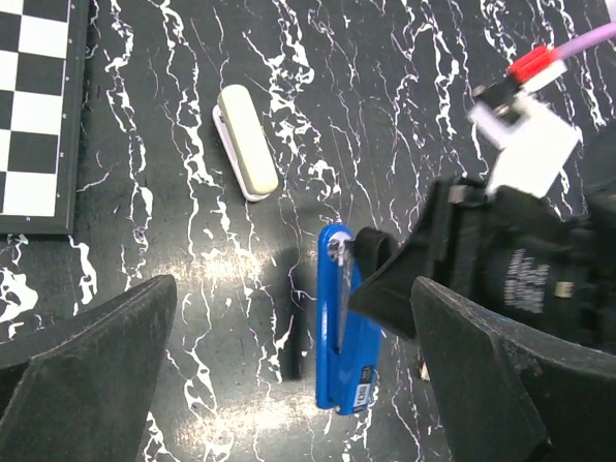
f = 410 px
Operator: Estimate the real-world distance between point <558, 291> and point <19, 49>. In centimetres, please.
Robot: approx 43.7 cm
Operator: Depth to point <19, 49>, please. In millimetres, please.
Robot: It's about 342 mm away.
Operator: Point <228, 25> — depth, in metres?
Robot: The depth is 0.440 m.
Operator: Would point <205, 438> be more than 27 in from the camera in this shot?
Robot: no
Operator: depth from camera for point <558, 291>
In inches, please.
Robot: 7.4 in from the camera.
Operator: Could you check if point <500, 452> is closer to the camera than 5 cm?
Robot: no
